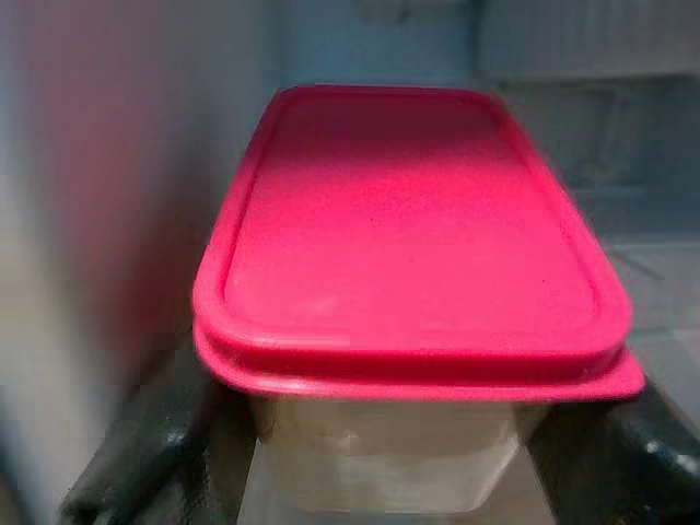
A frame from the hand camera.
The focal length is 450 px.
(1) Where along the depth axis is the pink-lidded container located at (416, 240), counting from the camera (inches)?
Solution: It's about 2.8 in away.
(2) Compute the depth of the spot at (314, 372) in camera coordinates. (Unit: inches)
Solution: Roughly 2.2 in from the viewpoint.
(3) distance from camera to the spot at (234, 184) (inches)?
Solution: Its depth is about 3.1 in.
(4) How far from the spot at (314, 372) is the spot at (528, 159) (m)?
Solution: Just about 0.062 m.
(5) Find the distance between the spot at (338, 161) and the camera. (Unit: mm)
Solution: Maybe 86 mm.
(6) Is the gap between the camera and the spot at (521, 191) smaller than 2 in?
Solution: No.
